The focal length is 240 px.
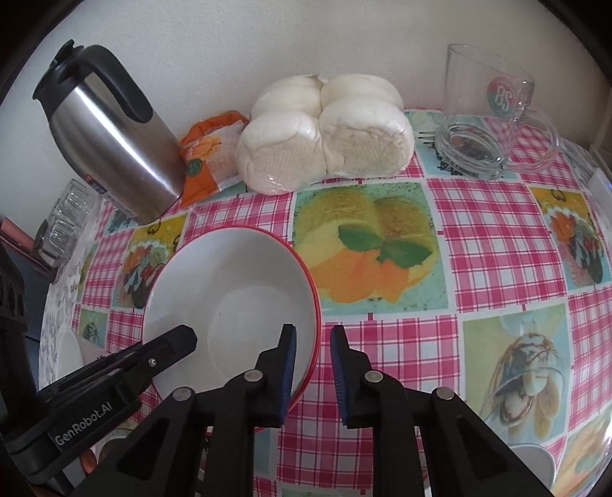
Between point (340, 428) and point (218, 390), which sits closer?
point (218, 390)

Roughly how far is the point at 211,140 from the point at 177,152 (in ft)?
0.217

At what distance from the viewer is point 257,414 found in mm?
63

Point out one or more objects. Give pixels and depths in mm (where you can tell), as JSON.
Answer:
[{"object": "orange packet", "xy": [206, 152], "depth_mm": 206}, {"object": "steel thermos", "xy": [114, 145]}, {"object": "glass mug", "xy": [493, 114]}]

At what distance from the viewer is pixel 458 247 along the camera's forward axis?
0.151 metres

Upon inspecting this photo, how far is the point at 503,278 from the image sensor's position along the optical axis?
0.432ft

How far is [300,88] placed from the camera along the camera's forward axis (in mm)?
167

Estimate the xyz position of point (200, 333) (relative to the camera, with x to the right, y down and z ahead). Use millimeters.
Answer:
(-80, 47, 154)

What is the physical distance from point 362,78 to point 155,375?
263mm

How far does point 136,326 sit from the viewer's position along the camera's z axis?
0.197 m

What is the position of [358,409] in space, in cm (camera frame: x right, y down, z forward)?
(1.6, 4.5, 6.6)

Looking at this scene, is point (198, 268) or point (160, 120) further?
point (160, 120)

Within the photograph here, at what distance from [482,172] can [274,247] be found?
20.4cm

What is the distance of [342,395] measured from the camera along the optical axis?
76 millimetres

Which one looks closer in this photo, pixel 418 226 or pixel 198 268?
pixel 198 268

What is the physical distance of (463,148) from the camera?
0.163 m

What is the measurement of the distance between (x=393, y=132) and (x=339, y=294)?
0.122 m

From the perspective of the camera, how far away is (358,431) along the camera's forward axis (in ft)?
0.403
